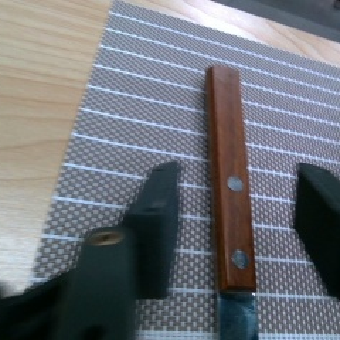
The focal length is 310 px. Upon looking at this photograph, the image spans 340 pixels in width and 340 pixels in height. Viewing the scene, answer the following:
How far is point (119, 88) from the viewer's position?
13.8 centimetres

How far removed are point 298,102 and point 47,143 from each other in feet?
0.405

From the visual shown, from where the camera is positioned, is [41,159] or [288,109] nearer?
[41,159]

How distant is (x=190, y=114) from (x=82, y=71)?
0.163 feet

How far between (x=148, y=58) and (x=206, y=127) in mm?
45

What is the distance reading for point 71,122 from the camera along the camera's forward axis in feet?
0.408

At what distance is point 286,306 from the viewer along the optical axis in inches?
4.09

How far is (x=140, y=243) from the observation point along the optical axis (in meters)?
0.071

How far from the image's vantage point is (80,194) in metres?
0.111

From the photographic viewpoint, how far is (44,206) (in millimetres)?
107

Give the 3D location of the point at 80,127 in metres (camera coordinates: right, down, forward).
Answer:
(-0.034, -0.017, 0.124)

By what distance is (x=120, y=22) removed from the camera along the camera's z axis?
15.9 centimetres

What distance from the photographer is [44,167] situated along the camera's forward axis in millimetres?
113

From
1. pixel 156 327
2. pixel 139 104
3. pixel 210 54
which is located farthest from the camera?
pixel 210 54

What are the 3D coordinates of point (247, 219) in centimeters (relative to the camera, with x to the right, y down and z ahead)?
(2.4, 1.5, 9.4)

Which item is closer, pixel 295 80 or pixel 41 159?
pixel 41 159
